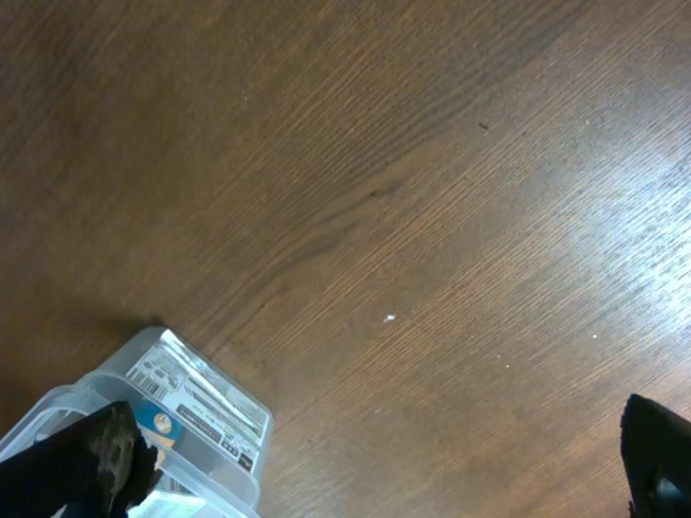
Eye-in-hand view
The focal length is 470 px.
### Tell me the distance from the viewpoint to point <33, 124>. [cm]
28.1cm

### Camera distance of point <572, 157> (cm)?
26.5cm

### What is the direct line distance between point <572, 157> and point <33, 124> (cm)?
31.7cm

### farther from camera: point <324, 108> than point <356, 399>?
no

